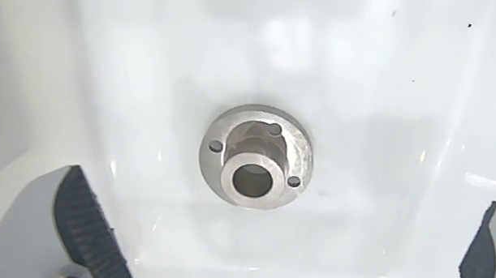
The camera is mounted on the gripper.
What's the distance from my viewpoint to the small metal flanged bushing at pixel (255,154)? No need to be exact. About 17 centimetres.
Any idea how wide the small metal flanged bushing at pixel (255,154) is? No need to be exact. About 5 centimetres.
